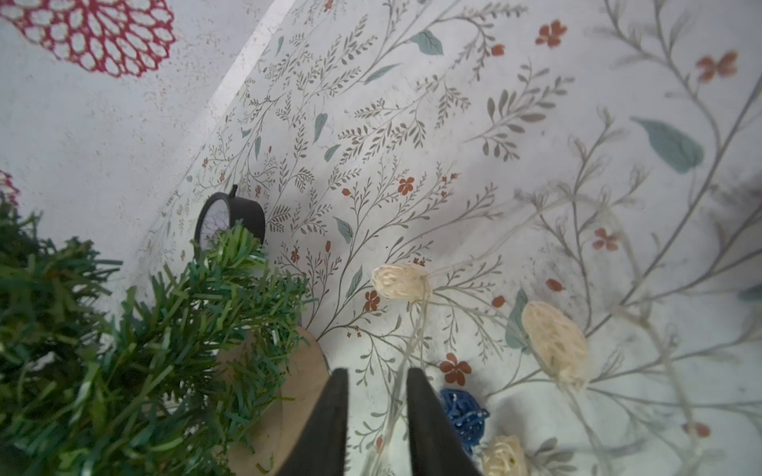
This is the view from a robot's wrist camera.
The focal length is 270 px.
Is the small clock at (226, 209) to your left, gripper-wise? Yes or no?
yes
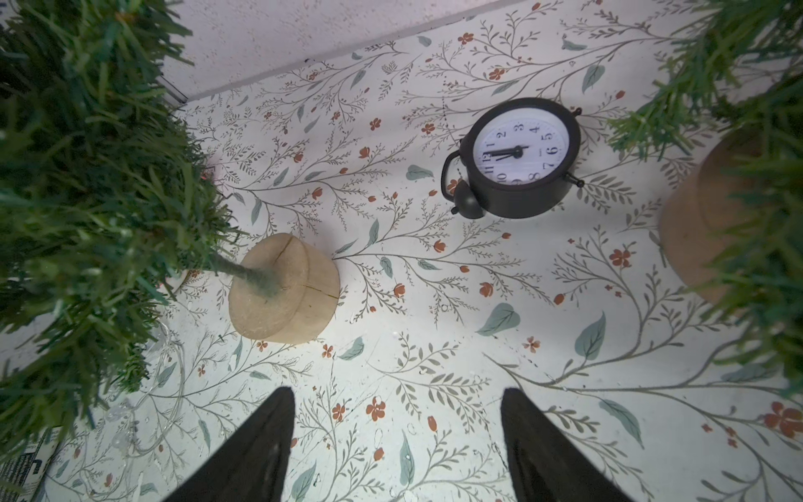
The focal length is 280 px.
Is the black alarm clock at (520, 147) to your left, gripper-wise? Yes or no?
no
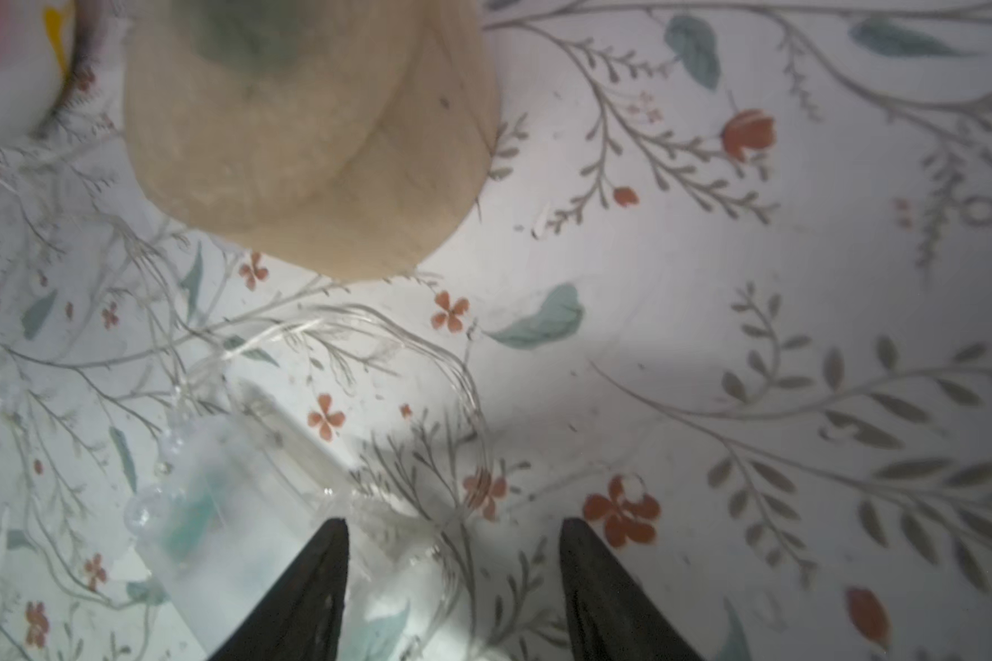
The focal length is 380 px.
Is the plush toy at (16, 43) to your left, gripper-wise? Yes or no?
yes
